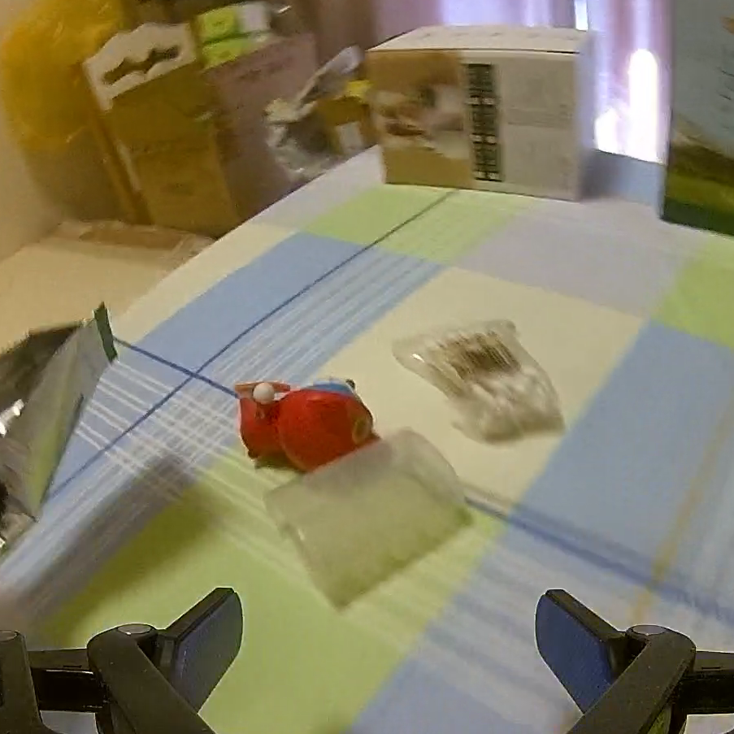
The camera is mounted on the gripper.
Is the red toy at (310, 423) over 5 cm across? No
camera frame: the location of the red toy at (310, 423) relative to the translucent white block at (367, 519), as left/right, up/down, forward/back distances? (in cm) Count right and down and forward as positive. -3, -4, 0
